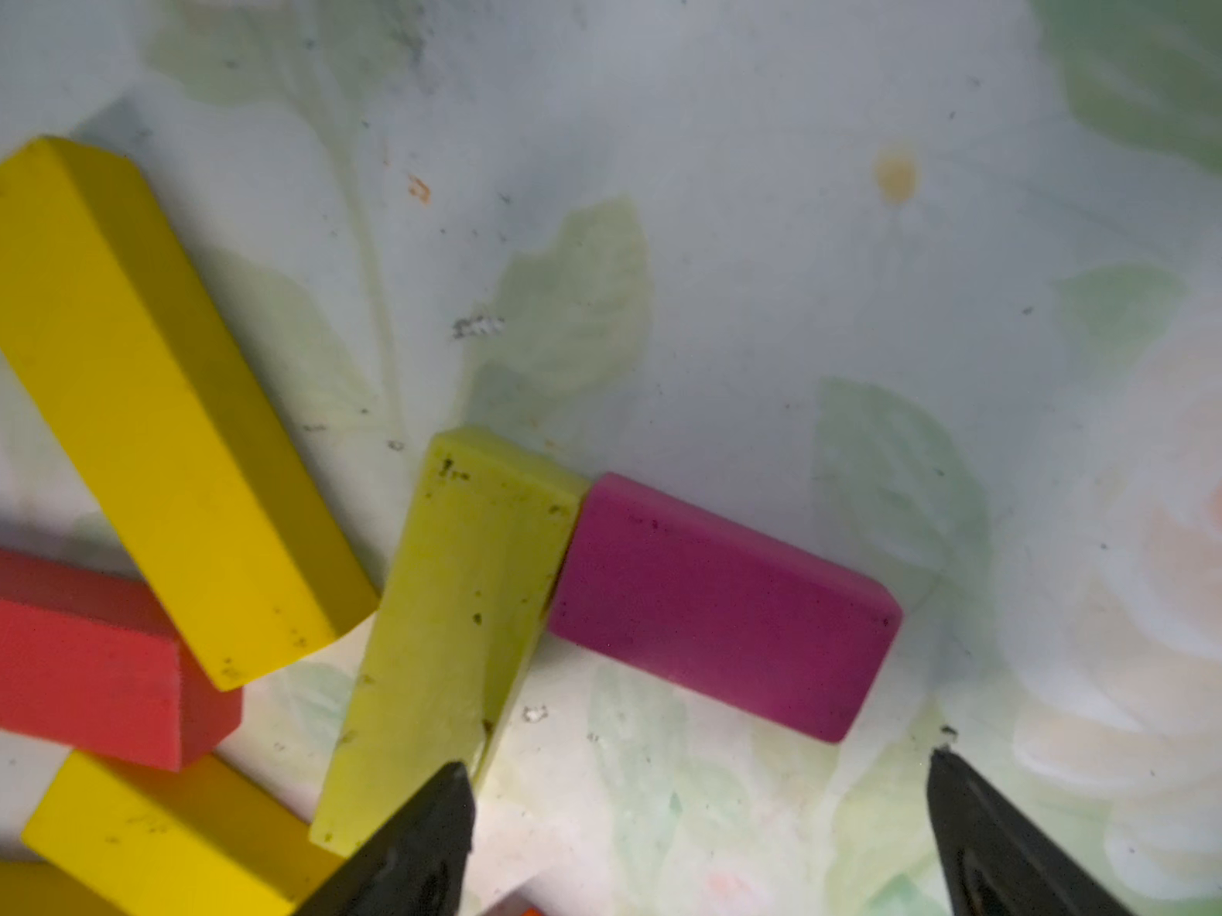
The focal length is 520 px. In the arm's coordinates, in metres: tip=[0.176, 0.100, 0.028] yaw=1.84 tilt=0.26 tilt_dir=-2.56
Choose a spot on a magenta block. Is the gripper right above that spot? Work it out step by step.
Magenta block: at (720, 608)
Spot straight below the gripper: (693, 701)
Gap right in the picture ≈ 0.006 m
Gap up in the picture ≈ 0.028 m
Picture right, in the arm's axes = (cos(yaw), sin(yaw)) = (cos(1.84), sin(1.84)) = (-0.266, 0.964)
Picture up, in the arm's axes = (-sin(yaw), cos(yaw)) = (-0.964, -0.266)
Move = gap right × picture right + gap up × picture up = 0.006 × (-0.266, 0.964) + 0.028 × (-0.964, -0.266) = (-0.029, -0.002) m
Goal = tip + move = (0.176, 0.100) + (-0.029, -0.002) = (0.147, 0.098) m
Distance to move = √((-0.029)² + (-0.002)²) = 0.029 m
Lined up (within 0.02 m)? 0.029 ≥ 0.02, so no
